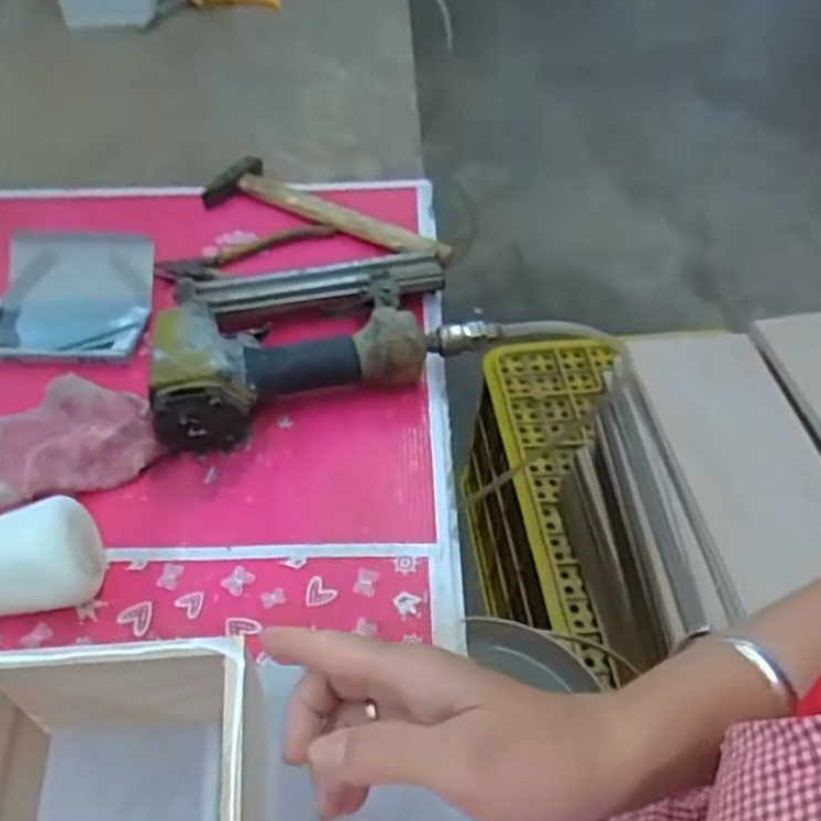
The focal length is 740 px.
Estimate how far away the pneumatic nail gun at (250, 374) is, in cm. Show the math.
Edges: (148, 374), (498, 328)
Real size ≈ 26.9 cm
Size in pixels = √((498 − 148)² + (374 − 328)²) = 353 px
Distance = focal length × real size / size in pixels = 740 × 26.9 / 353 = 56.4 cm
